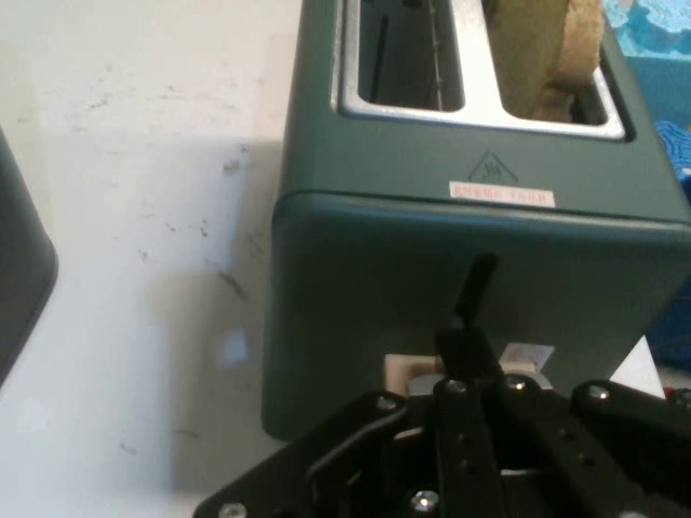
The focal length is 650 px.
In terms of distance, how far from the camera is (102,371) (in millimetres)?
317

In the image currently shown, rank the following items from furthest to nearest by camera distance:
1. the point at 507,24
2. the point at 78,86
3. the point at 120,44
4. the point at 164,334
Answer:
1. the point at 120,44
2. the point at 78,86
3. the point at 164,334
4. the point at 507,24

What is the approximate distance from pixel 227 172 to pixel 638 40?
2.930 feet

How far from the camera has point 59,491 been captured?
0.917ft

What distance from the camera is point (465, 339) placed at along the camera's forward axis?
0.567 ft

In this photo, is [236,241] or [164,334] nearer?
[164,334]

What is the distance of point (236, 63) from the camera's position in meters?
0.494

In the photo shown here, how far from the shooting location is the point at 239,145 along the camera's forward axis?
434mm

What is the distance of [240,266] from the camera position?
368 mm

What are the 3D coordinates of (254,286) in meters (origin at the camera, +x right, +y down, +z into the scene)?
(-0.051, 0.016, 0.360)

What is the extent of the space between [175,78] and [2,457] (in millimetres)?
287

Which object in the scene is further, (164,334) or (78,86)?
(78,86)

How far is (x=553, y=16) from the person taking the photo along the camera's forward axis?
23.9cm

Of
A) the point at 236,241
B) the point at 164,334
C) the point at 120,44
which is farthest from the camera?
the point at 120,44

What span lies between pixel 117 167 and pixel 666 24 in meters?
0.956

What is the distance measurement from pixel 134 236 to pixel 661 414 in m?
0.308

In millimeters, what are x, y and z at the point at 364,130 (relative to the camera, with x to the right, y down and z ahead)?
(6, -40, 201)

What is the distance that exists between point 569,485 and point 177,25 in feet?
1.634

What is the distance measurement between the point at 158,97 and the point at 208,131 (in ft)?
0.163

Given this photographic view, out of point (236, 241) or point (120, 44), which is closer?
point (236, 241)

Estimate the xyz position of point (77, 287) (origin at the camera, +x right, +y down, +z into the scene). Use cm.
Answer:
(-14.2, 1.6, 34.7)

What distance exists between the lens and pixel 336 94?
212mm

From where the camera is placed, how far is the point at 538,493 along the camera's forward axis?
11.2 centimetres
